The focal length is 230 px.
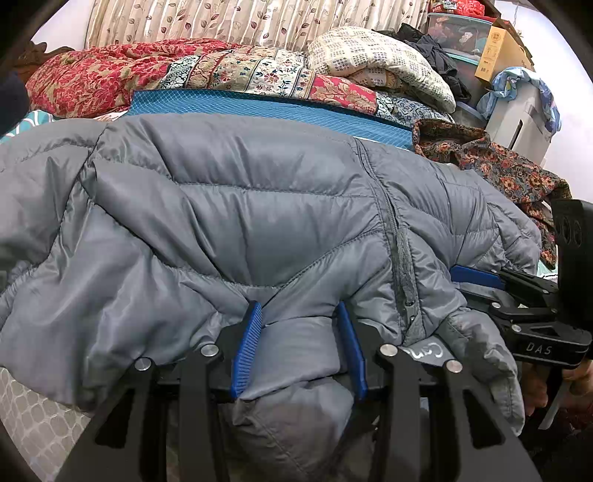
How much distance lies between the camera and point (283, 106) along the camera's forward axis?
533mm

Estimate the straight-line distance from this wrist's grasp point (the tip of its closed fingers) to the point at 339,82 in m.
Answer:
0.757

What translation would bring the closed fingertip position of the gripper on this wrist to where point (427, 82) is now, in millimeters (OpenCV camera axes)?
(498, -679, 451)

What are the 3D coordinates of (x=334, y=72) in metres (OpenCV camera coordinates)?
(0.132, -0.644, 0.628)

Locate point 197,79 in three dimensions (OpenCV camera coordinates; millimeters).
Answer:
(-294, -506, 480)

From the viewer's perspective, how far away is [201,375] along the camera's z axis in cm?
6.2

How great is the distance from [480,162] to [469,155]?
29mm

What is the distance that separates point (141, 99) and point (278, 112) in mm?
431

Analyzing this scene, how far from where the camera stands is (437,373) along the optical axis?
6.3cm

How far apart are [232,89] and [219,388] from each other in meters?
0.720

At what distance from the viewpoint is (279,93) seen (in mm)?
549

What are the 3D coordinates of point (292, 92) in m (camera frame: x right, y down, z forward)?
(-0.014, -0.470, 0.555)

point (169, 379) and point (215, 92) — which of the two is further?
point (215, 92)

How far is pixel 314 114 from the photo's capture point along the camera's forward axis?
0.516m

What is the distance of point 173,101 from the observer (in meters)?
0.461

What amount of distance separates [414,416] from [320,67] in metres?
0.932

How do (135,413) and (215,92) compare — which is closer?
(135,413)

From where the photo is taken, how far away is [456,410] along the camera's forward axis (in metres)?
0.042

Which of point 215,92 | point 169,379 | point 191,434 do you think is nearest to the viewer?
point 191,434

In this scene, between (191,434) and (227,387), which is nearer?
(191,434)

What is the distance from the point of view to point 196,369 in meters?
0.064

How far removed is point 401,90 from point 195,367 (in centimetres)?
99.1

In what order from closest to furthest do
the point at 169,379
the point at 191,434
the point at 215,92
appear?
the point at 191,434
the point at 169,379
the point at 215,92

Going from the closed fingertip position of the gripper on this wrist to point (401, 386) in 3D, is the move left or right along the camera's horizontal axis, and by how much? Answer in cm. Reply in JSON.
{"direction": "right", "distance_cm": 3.3}

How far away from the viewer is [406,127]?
0.662m

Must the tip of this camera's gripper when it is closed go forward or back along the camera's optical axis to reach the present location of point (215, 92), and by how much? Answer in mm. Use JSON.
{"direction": "forward", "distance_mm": 390}
